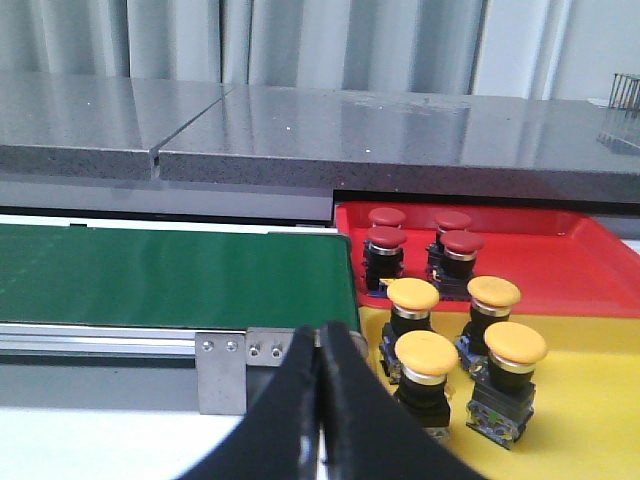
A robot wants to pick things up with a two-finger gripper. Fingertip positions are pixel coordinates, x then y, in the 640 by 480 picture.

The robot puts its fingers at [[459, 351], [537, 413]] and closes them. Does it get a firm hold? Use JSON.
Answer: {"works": true}

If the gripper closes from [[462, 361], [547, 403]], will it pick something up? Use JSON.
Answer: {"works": true}

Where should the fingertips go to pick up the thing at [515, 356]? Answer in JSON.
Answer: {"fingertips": [[462, 360], [556, 390]]}

